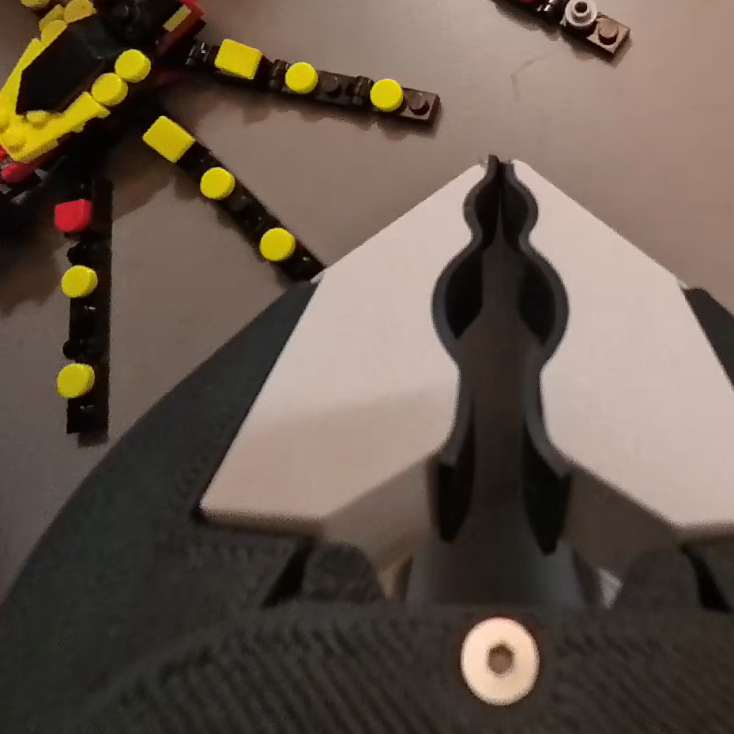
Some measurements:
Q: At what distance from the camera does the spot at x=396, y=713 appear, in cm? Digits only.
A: 5.5
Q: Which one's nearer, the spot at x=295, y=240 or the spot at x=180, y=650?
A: spot at x=180, y=650
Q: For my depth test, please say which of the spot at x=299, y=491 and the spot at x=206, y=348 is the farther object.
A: spot at x=206, y=348
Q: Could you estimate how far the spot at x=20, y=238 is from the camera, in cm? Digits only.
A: 19.3
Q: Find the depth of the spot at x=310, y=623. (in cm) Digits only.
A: 6.0
